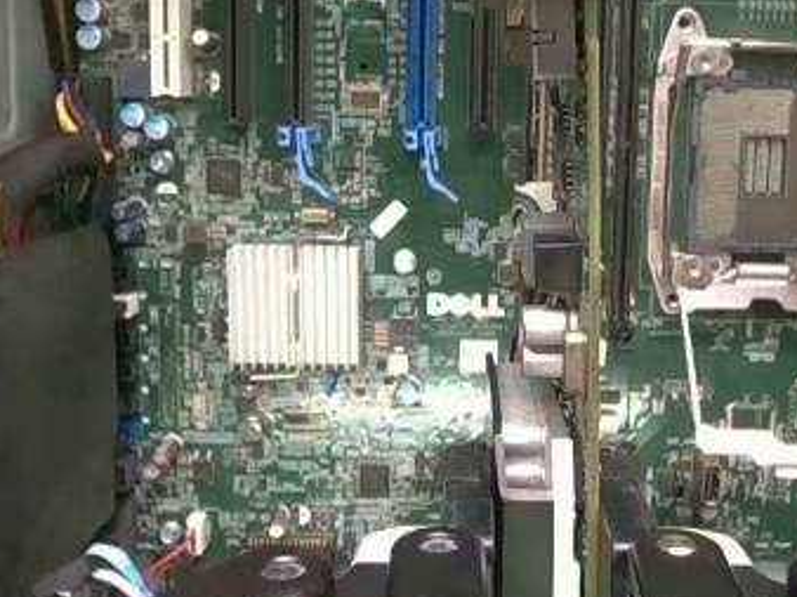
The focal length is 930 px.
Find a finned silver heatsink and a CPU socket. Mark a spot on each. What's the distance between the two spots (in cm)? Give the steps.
Finned silver heatsink: pixel (291, 291), depth ≈ 31.6 cm
CPU socket: pixel (762, 126), depth ≈ 31.3 cm
Offset in the image plane ≈ 16.9 cm
Depth offset = 31.6 - 31.3 = 0.3 cm
Straight-line distance = √(offset in the image plane² + depth offset²) = √(16.9² + 0.3²) = 16.9 cm
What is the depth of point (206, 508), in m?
0.327
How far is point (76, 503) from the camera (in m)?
0.272
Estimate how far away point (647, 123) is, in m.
0.313
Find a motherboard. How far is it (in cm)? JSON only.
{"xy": [343, 142], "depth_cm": 31.3}
